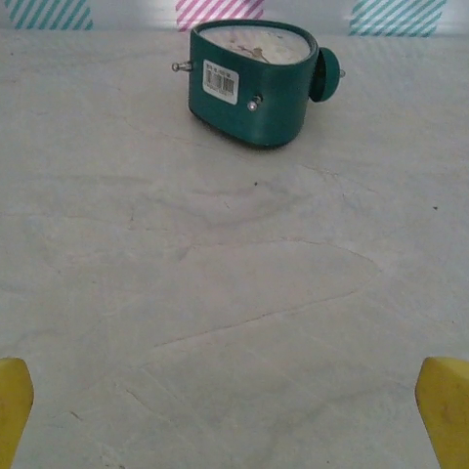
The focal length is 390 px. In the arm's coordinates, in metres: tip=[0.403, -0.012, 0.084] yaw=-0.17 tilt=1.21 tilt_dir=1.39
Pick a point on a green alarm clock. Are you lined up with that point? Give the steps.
Green alarm clock: pixel (253, 78)
Going straight down, the gripper lands at: (219, 454)
Offset right in the image ≈ 0.020 m
Offset up in the image ≈ 0.187 m
Image right, in the arm's axes = (cos(yaw), sin(yaw)) = (cos(-0.17), sin(-0.17)) = (0.986, -0.169)
Image up, in the arm's axes = (-sin(yaw), cos(yaw)) = (0.169, 0.986)
Move = offset right × image right + offset up × image up = 0.020 × (0.986, -0.169) + 0.187 × (0.169, 0.986) = (0.051, 0.181) m
Target = tip + move = (0.403, -0.012) + (0.051, 0.181) = (0.454, 0.169) m
Distance to move = √(0.051² + 0.181²) = 0.188 m
Lined up (within 0.02 m)? 0.188 ≥ 0.02, so no
